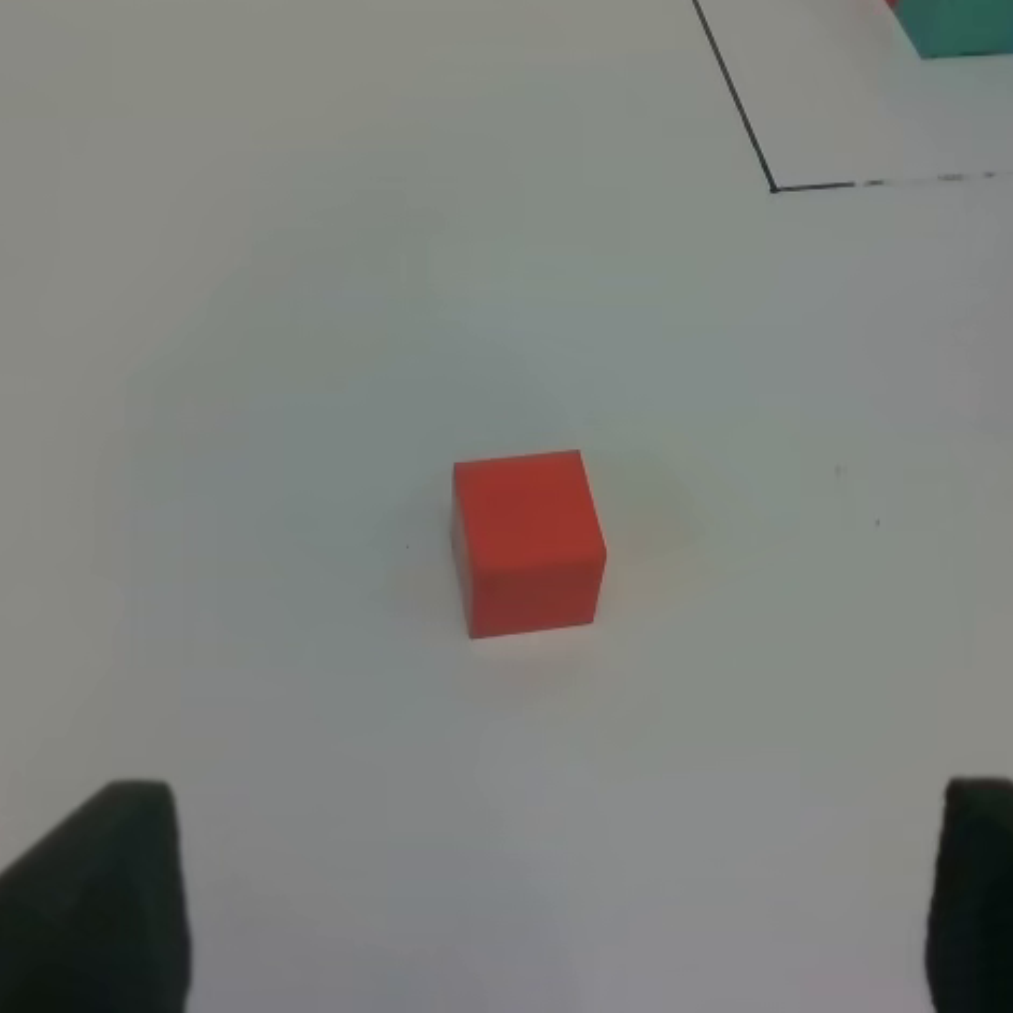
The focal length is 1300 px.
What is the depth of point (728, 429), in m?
0.46
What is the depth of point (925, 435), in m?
0.46
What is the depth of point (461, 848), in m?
0.36
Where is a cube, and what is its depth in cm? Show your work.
Location: (525, 540)
Opposite edges: (519, 457), (540, 630)
Size in pixels = √((540 - 519)² + (630 - 457)²) = 174 px
Real size ≈ 5.4 cm
Depth = focal length × real size / size in pixels = 1300 × 5.4 / 174 = 40.3 cm
